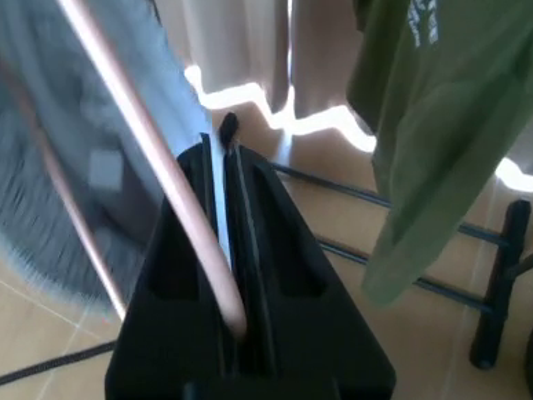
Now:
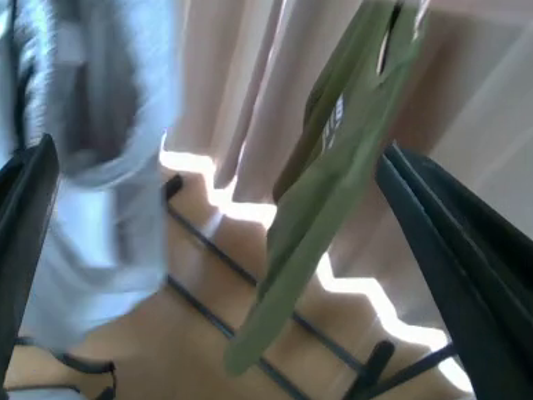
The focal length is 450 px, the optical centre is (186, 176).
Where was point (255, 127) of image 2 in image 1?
[296, 32]
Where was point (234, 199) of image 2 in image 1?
[298, 115]
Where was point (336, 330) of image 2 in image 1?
hidden
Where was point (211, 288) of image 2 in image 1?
[311, 216]
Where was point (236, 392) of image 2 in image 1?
[377, 308]
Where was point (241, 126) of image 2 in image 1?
[279, 37]
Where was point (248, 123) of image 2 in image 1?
[286, 31]
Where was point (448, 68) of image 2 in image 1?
out of view
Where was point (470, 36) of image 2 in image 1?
out of view
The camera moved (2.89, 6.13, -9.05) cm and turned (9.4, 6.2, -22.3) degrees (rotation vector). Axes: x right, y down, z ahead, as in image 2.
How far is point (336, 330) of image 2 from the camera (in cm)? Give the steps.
Match in image 1: hidden, so can't triangulate
Depth ≈ 109.1 cm
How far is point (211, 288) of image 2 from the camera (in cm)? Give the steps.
Match in image 1: (311, 216)
Lens distortion: small
Without the rotation = (311, 216) rotated by (-9.4, -6.2, 22.3) degrees = (225, 325)
Shift in y = 325 - 288 = 37 px
Pixels from centre = 325 - 176 = 149 px
Depth = (focal length · move down - pixels from centre · move ahead) / shift = (450 · 6.13 - 149 · (-9.05)) / 37 = (2758.5 - (-1348.45)) / 37 = 4106.95 / 37 = 111.0 cm
